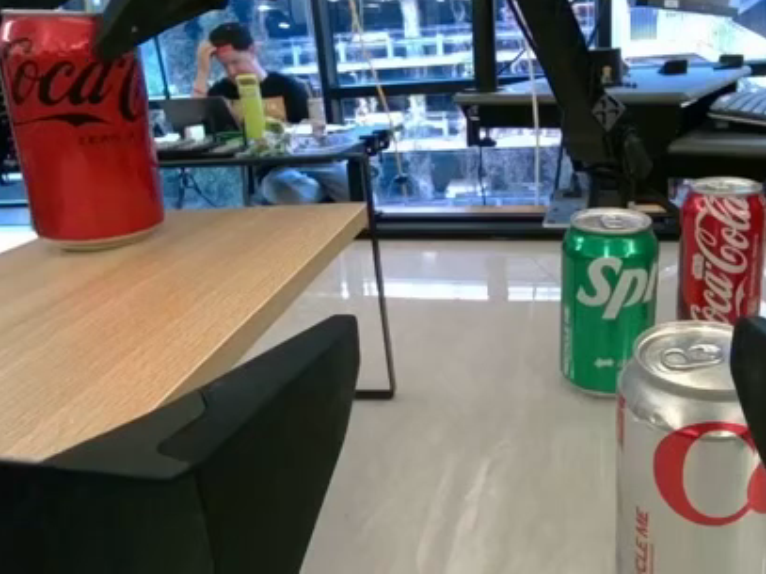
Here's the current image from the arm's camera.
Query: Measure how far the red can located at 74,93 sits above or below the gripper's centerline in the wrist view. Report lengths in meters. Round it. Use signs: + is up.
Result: 0.02
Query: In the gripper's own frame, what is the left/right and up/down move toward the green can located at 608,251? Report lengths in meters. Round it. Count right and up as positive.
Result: (0.08, -0.08)
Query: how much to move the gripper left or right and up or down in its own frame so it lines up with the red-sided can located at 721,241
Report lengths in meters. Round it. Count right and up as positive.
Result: (0.18, -0.10)
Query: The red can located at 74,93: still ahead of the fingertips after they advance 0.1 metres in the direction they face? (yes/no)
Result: yes
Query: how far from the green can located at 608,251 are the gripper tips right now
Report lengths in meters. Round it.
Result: 0.29
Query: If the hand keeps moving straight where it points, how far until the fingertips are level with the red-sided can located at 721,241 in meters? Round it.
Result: 0.34
